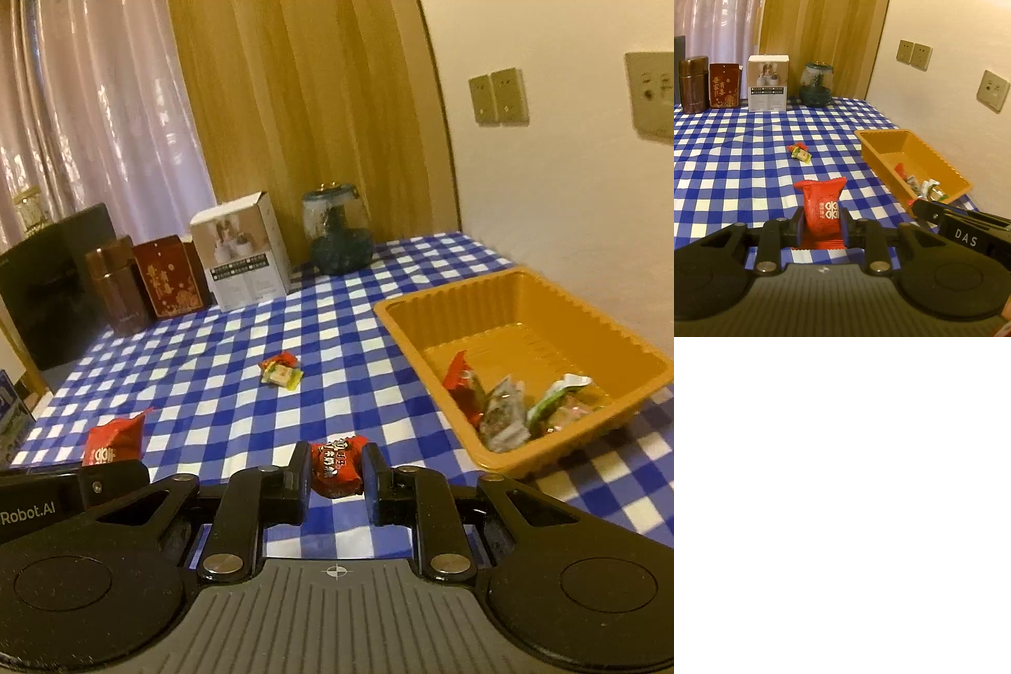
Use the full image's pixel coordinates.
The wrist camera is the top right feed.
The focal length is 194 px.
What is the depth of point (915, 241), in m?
0.07
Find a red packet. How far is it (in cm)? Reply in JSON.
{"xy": [820, 207], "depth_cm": 14.4}
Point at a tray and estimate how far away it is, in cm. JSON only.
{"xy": [883, 145], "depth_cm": 51.6}
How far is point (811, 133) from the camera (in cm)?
56.3
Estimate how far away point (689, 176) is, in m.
0.34
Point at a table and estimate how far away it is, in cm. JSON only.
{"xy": [699, 165], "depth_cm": 37.2}
